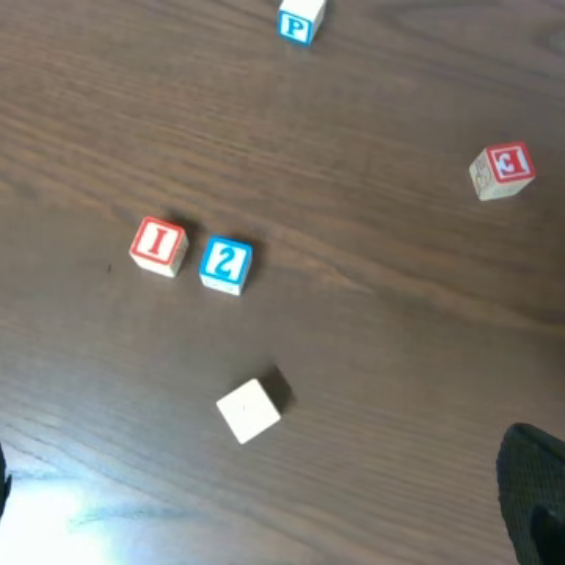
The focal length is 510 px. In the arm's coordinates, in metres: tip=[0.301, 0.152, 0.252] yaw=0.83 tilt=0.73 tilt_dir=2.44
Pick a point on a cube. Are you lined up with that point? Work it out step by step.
Cube: pixel (504, 173)
Spot straight below the gripper: (255, 446)
Gap right in the picture: about 0.178 m
Gap up in the picture: about 0.187 m
Picture right, in the arm's axes = (cos(yaw), sin(yaw)) = (cos(0.83), sin(0.83)) = (0.675, 0.738)
Picture up, in the arm's axes = (-sin(yaw), cos(yaw)) = (-0.738, 0.675)
Move = gap right * picture right + gap up * picture up = 0.178 * (0.675, 0.738) + 0.187 * (-0.738, 0.675) = (-0.018, 0.258) m
Goal = tip + move = (0.301, 0.152) + (-0.018, 0.258) = (0.283, 0.410) m
Length of the move = sqrt((-0.018)^2 + 0.258^2) = 0.259 m
Lined up (within 0.02 m)? 0.259 >= 0.02, so no
